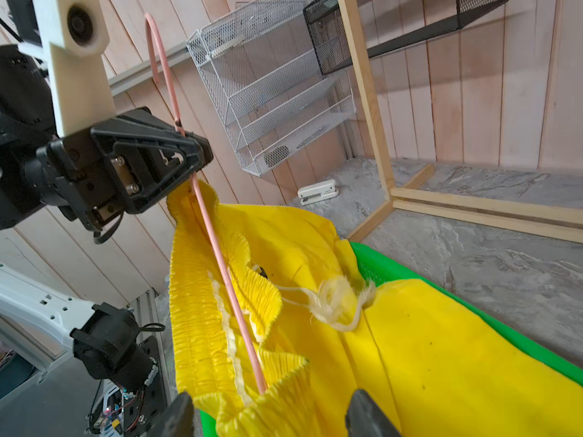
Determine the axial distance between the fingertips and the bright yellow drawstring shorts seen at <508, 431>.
Along where the gripper points, the separation between its tips and the bright yellow drawstring shorts seen at <508, 431> is 4.7 centimetres.
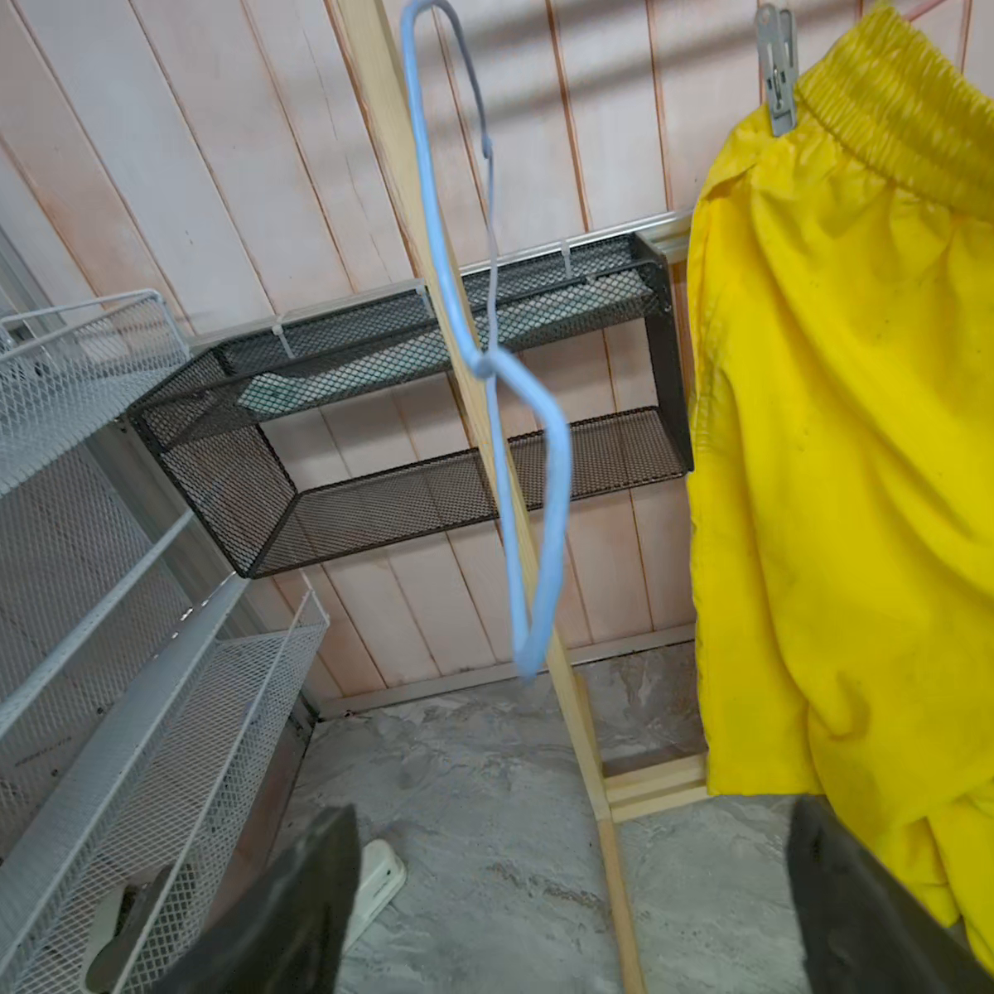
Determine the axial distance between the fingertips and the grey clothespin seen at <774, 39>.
Along where the gripper points, the separation between its tips and the grey clothespin seen at <774, 39> is 28.9 centimetres.
